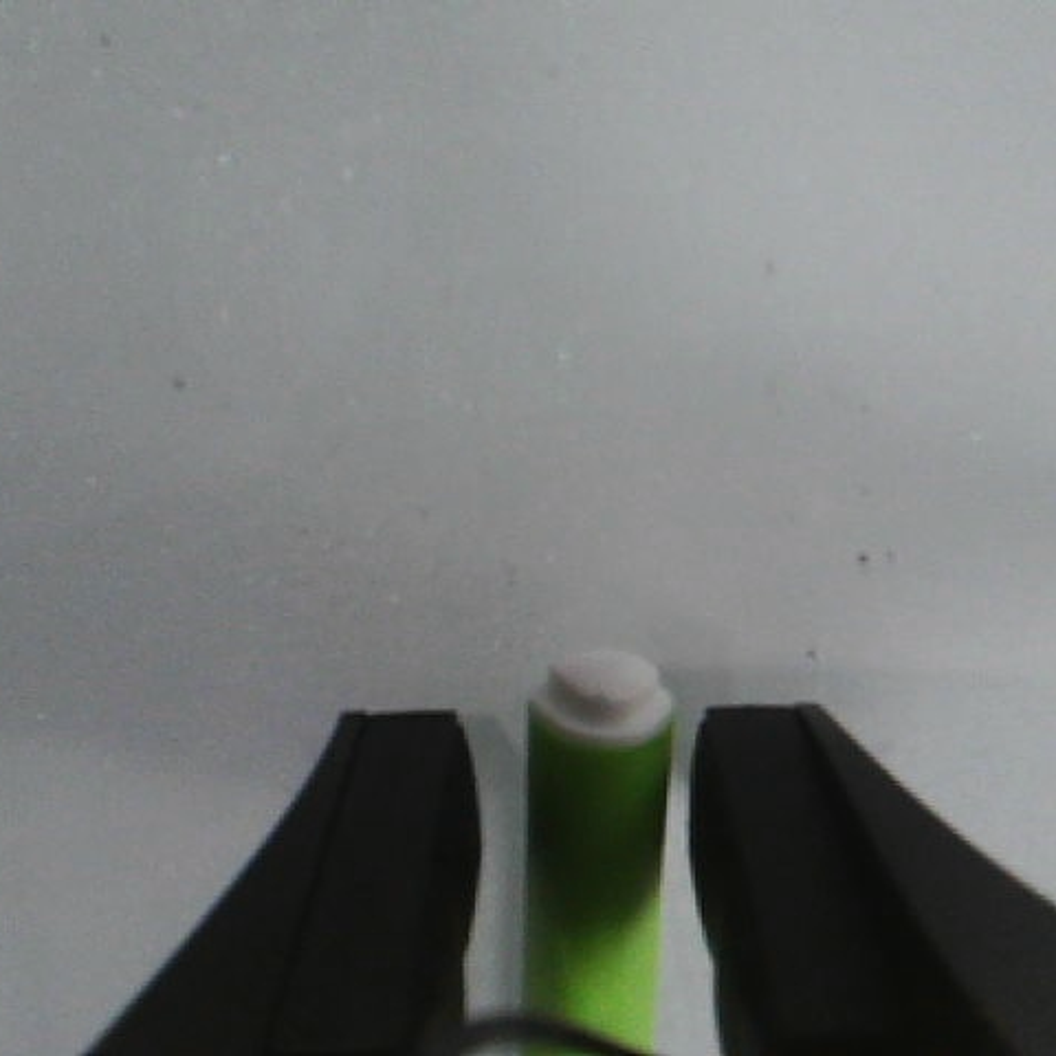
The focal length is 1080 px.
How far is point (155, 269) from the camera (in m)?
0.11
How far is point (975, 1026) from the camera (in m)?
0.07
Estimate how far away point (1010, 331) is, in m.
0.12
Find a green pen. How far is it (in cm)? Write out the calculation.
Position in the image: (599, 881)
Edges: (526, 850), (663, 852)
Size in the image = √((663 − 526)² + (852 − 850)²) = 137 px
Physical size ≈ 1.5 cm
Depth = focal length × physical size / size in the image = 1080 × 1.5 / 137 = 11.8 cm
